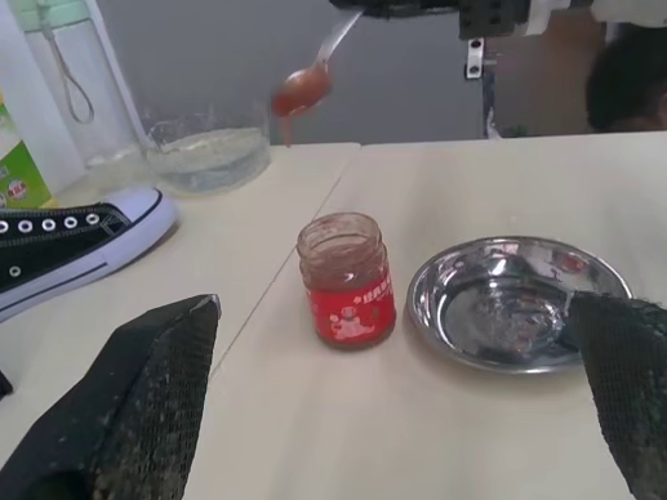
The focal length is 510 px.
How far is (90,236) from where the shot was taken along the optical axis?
47.4 centimetres

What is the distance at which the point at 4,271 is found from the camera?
0.437m

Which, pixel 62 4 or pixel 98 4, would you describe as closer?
pixel 62 4

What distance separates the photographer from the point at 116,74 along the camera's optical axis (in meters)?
0.825

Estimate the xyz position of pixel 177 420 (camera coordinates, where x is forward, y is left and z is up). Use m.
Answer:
(0.076, 0.023, -0.026)

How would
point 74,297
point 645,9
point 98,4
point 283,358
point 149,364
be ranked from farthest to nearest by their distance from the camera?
point 98,4, point 74,297, point 283,358, point 645,9, point 149,364

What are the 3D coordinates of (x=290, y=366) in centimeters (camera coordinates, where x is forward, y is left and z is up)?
(34.4, 2.9, -8.0)

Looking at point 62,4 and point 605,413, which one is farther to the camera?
point 62,4

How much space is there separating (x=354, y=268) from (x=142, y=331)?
238 mm

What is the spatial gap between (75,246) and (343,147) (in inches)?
14.00

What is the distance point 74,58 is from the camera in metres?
0.564

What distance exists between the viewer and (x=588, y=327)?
0.091 metres

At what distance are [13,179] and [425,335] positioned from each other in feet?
1.493

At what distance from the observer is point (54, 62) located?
56.0 centimetres

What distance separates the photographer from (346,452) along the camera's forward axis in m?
0.279

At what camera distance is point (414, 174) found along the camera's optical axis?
1.890ft

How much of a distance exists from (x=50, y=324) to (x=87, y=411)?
42.7 centimetres

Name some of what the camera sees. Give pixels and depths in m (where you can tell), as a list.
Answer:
- jar [346, 281]: 0.313 m
- glass bowl [208, 157]
